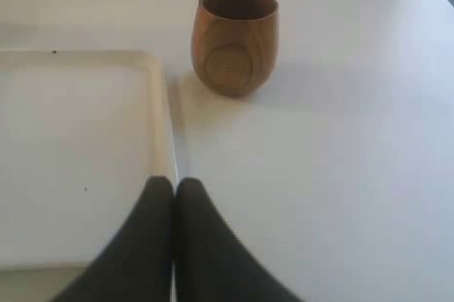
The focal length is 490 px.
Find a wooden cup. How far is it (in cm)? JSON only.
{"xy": [234, 38], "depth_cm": 41.1}
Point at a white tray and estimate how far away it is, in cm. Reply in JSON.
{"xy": [43, 148], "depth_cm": 38.7}
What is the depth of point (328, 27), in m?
0.57
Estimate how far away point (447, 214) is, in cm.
34.0
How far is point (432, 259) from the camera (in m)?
0.31
